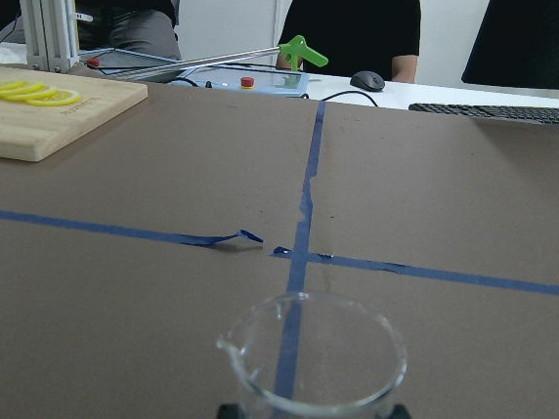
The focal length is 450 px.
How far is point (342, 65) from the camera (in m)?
1.60
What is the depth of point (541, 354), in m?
0.24
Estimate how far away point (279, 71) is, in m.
1.15
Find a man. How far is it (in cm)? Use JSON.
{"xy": [357, 16], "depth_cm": 155.4}
